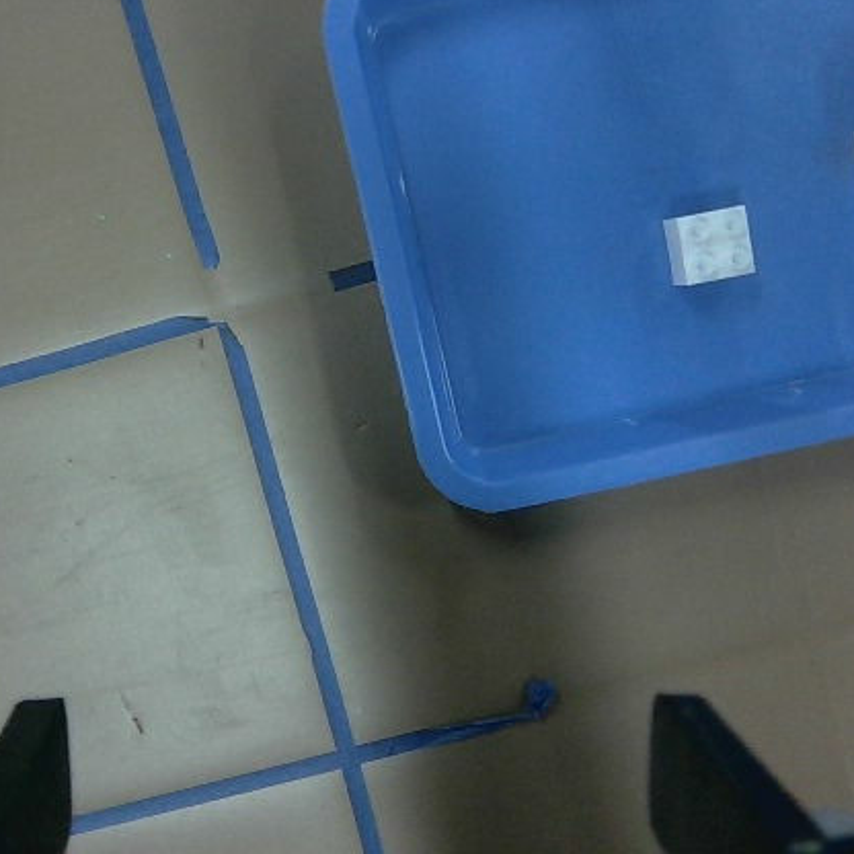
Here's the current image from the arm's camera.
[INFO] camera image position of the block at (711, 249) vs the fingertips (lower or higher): higher
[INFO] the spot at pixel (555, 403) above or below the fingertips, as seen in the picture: above
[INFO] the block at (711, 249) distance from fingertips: 35.6 centimeters
